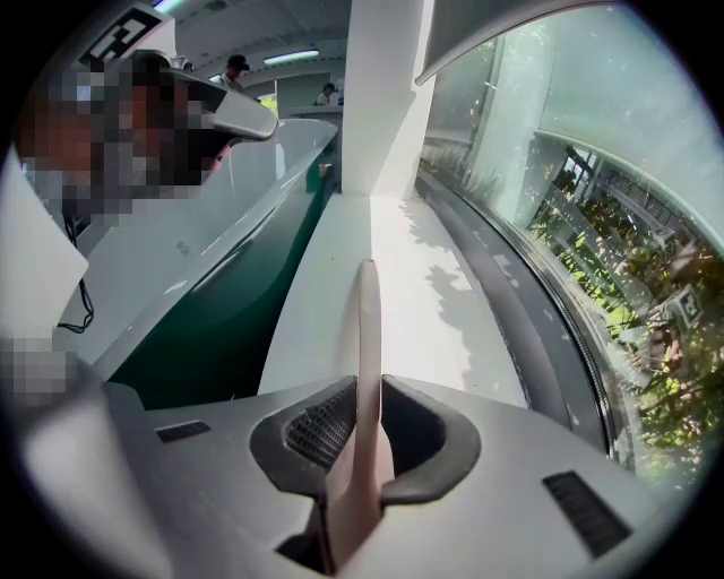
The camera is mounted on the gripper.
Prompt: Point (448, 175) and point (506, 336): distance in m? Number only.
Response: 0.703

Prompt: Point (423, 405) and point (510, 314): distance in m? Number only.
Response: 0.200

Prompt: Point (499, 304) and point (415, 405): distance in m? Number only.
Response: 0.213

